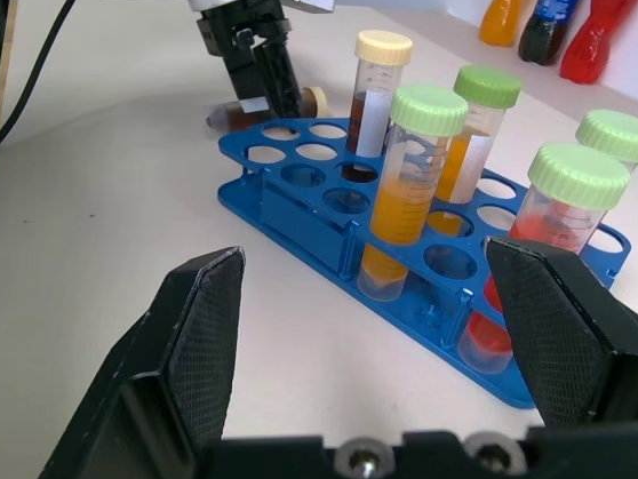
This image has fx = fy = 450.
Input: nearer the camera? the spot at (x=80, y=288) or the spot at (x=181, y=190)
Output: The spot at (x=80, y=288).
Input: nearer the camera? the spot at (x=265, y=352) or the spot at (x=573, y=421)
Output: The spot at (x=573, y=421).
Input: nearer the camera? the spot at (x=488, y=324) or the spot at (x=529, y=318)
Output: The spot at (x=529, y=318).
